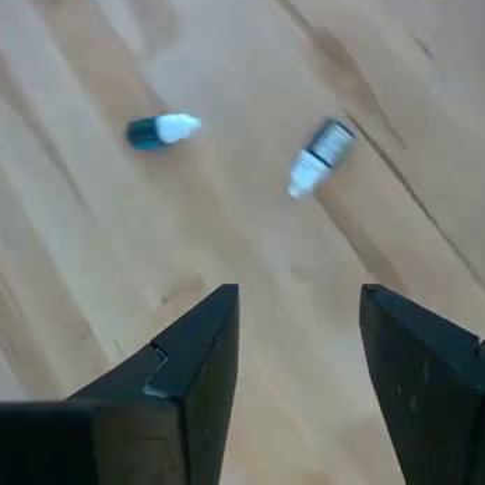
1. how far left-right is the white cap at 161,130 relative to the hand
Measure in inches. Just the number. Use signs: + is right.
-3.0
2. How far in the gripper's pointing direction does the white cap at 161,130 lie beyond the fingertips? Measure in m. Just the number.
0.194
